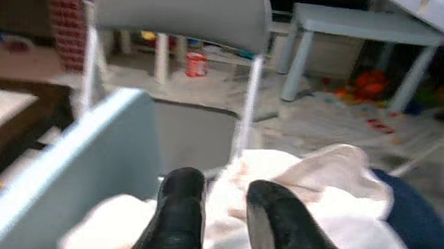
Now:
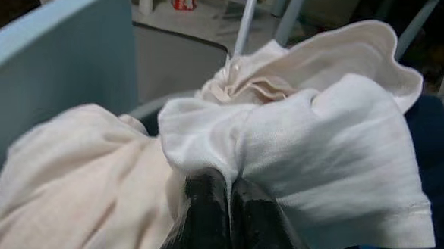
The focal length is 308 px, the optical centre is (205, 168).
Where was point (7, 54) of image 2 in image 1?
[60, 166]
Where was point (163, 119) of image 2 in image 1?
hidden
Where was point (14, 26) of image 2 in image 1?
[64, 140]
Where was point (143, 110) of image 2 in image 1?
hidden
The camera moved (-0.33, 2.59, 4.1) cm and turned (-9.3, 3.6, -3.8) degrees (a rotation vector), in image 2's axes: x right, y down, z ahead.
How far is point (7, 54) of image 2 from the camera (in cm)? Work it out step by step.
Same point in image 1: (60, 166)
Lens distortion: small
Corrected for the turn = (60, 166) rotated by (9.3, -3.6, 3.8) degrees = (35, 104)
Shift in y = 104 - 54 = 50 px
Pixels from centre = 104 - 168 = -64 px
Depth = (focal length × move down - pixels from centre × move ahead) / shift = (308 × 2.59 - (-64) × 4.1) / 50 = (797.72 - (-262.4)) / 50 = 1060.12 / 50 = 21.2 cm
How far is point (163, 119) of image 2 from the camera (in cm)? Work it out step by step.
Same point in image 1: hidden, so can't triangulate
Depth by eye ≈ 13.2 cm
